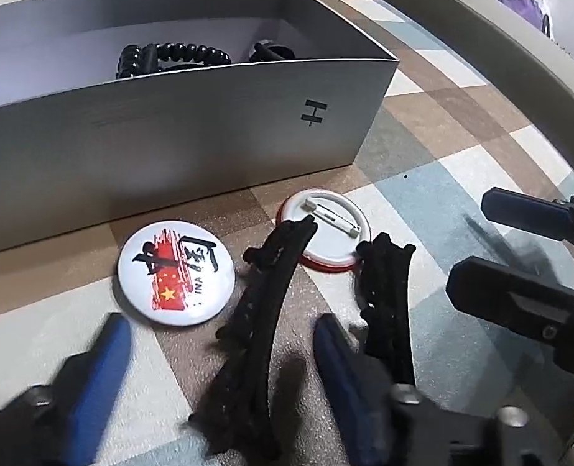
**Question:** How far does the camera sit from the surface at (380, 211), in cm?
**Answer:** 18.5 cm or so.

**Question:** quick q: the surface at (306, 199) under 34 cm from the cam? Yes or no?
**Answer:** Yes

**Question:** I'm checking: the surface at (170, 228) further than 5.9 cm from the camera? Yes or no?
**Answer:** Yes

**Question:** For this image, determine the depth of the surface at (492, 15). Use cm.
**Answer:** About 41.7 cm from the camera.

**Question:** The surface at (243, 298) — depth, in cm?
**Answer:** 13.5 cm.

